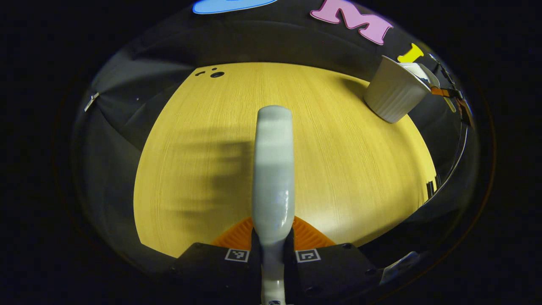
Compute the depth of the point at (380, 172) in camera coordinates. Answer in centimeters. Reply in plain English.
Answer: The distance from the camera to the point at (380, 172) is 25.3 cm.
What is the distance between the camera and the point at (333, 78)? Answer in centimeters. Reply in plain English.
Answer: The distance between the lens and the point at (333, 78) is 47.4 cm.
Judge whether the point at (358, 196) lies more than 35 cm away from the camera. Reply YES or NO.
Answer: NO
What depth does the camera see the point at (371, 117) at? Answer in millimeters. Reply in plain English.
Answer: From where the picture was taken, the point at (371, 117) is about 354 mm away.
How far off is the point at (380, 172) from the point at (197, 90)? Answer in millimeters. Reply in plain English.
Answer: The 3D distance between the point at (197, 90) and the point at (380, 172) comes to 612 mm.
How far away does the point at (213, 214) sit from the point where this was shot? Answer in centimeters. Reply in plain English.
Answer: The depth of the point at (213, 214) is 19.3 cm.
